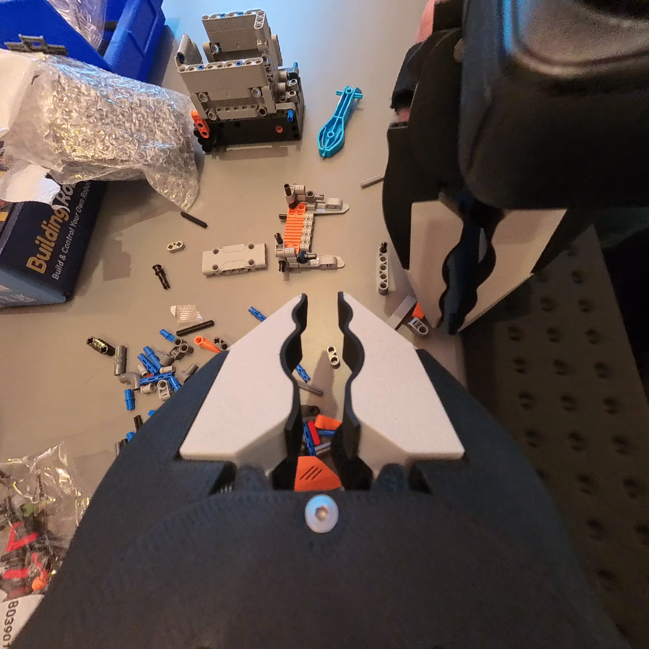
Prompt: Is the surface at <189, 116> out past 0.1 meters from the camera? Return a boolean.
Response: true

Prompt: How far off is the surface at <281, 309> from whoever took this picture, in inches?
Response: 4.6 inches

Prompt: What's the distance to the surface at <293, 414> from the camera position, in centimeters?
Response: 7.2 centimeters

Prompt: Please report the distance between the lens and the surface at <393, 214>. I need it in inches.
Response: 5.4 inches

